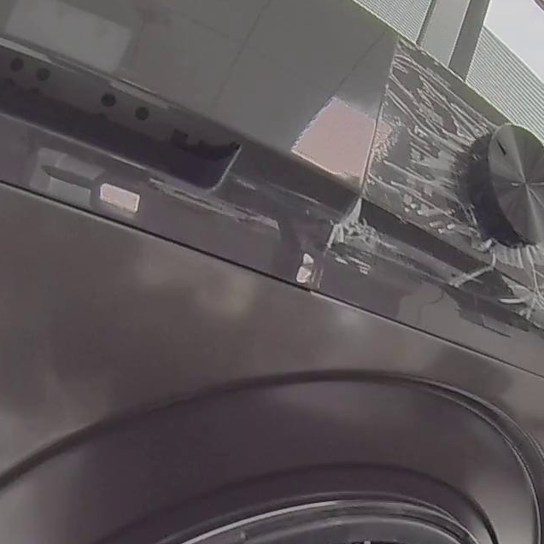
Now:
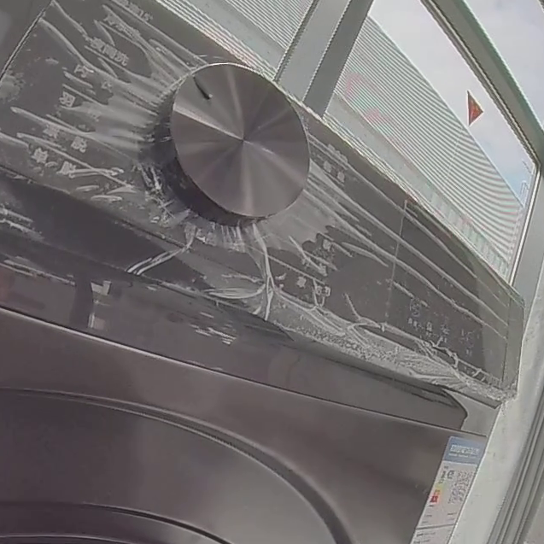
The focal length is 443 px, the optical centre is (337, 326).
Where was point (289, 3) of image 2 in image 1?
[394, 9]
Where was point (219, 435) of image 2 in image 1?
[488, 410]
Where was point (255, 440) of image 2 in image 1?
[509, 415]
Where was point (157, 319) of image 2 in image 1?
[465, 321]
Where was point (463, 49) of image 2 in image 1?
out of view
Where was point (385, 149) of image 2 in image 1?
hidden
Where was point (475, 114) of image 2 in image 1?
out of view
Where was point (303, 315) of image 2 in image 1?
out of view
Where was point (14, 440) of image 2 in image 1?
[356, 417]
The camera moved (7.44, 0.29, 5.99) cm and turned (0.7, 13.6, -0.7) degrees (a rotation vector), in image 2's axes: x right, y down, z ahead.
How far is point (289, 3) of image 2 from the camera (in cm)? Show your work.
Same point in image 1: (394, 9)
Lens distortion: too large to triangulate
Depth ≈ 101.7 cm
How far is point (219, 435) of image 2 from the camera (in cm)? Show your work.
Same point in image 1: (488, 410)
Lens distortion: too large to triangulate
Depth ≈ 18.2 cm
